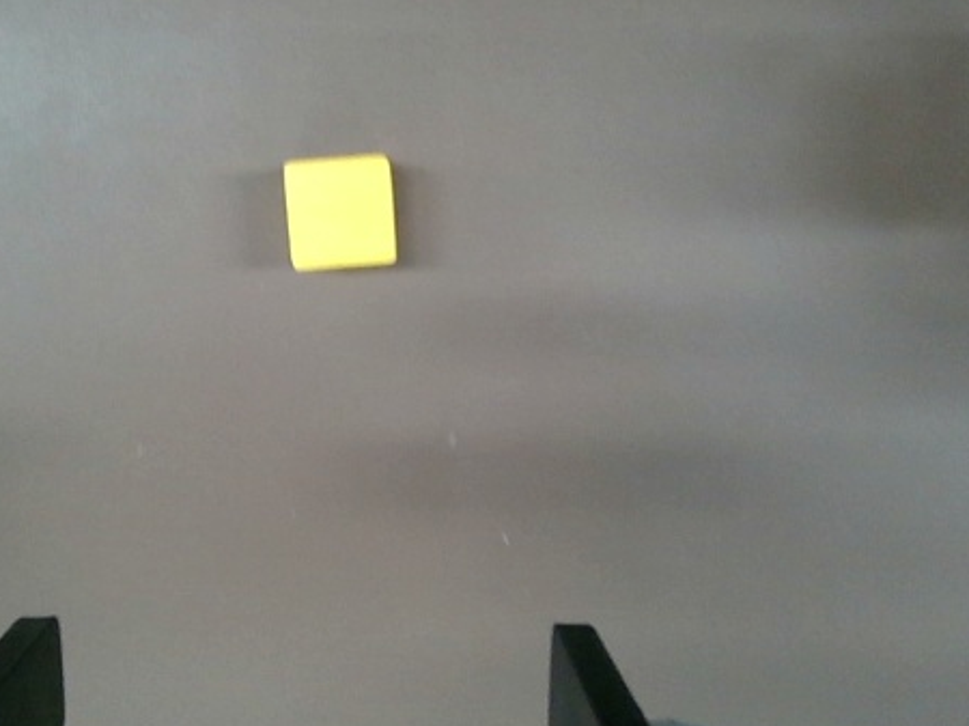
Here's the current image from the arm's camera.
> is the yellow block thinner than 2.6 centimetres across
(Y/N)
N
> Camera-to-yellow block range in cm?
around 38.8 centimetres
